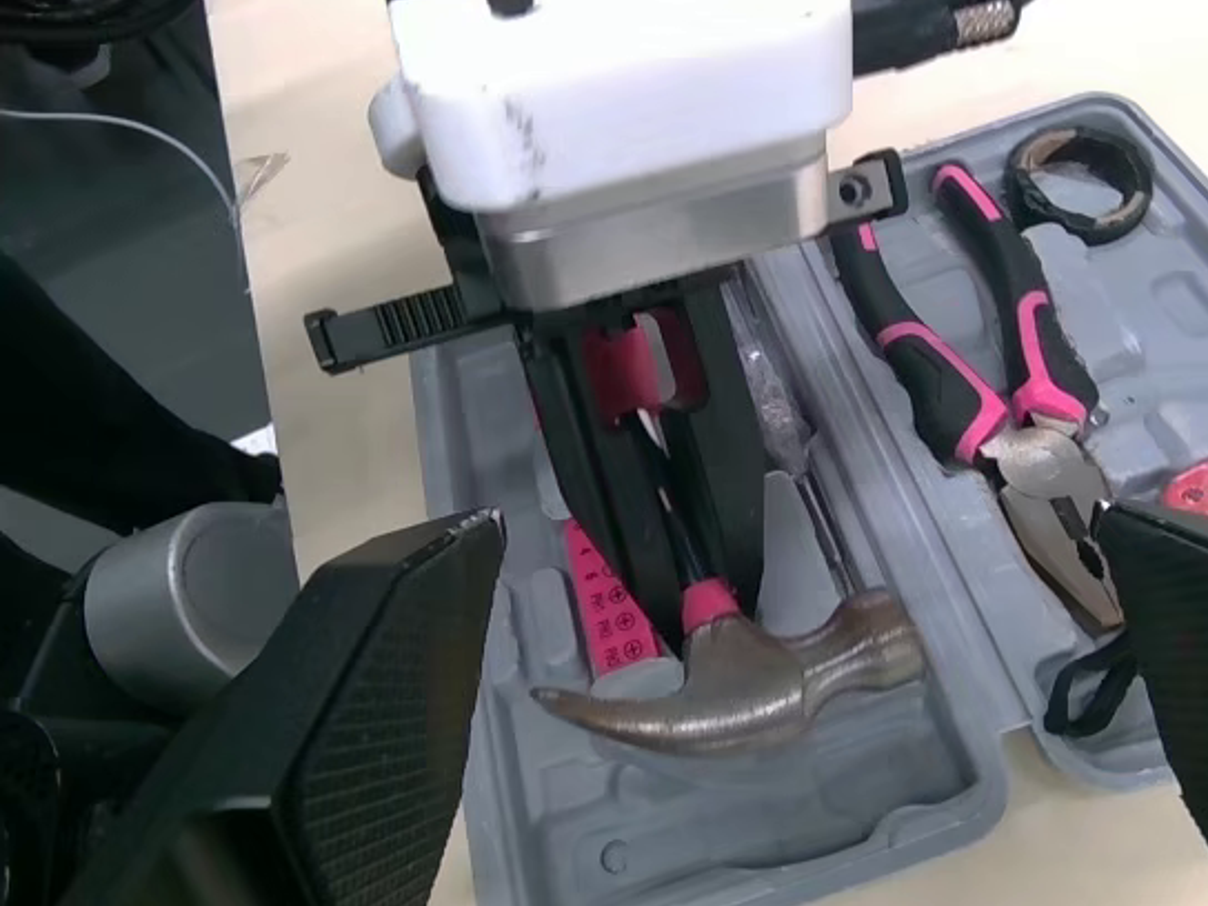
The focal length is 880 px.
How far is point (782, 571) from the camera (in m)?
0.222
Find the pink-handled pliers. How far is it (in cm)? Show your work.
Pixel: (1018, 443)
Endpoints: (931, 448), (1084, 367)
Size in pixels = √((1084 - 931)² + (448 - 367)²) = 173 px
Actual size ≈ 4.9 cm
Depth = focal length · actual size / size in pixels = 880 · 4.9 / 173 = 24.9 cm
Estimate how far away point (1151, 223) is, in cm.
27.0
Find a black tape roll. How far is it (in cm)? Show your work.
Pixel: (1118, 160)
Endpoints: (1009, 166), (1149, 201)
Size in pixels = √((1149 - 1009)² + (201 - 166)²) = 144 px
Actual size ≈ 4.4 cm
Depth = focal length · actual size / size in pixels = 880 · 4.4 / 144 = 26.9 cm
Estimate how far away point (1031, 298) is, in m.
0.249
